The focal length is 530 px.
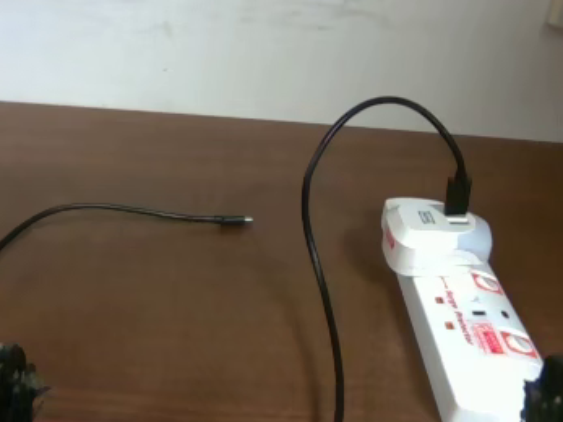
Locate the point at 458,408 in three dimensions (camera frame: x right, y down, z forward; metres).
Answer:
(0.093, 0.103, 0.280)

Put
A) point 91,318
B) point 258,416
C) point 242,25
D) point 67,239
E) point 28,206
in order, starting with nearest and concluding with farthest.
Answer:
point 258,416 < point 91,318 < point 67,239 < point 28,206 < point 242,25

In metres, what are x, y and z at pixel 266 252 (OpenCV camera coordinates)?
(-0.011, 0.032, 0.412)

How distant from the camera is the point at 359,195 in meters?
0.50

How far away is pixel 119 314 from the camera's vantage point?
343 mm

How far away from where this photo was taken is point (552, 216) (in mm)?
500

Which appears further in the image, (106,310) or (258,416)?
(106,310)

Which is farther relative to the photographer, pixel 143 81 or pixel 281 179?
pixel 143 81

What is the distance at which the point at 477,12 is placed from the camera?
56.8 centimetres

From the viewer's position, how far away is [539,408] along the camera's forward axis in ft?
0.31

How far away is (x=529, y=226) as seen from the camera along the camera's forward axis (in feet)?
1.58

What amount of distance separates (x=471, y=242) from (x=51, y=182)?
1.163ft

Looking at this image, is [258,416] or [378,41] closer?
[258,416]

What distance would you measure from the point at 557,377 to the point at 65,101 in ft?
2.04

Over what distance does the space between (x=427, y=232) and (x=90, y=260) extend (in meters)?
0.24

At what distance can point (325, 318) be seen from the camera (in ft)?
1.17

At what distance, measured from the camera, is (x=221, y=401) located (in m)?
0.30

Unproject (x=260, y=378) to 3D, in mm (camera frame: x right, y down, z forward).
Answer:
(-12, 97, 311)

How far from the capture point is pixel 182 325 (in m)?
0.34

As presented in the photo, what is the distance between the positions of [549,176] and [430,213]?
0.947ft

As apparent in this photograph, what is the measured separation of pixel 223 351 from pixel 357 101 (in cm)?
38.9

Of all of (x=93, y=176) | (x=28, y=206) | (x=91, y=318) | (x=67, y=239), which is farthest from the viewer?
(x=93, y=176)

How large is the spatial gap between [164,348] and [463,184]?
0.22 metres
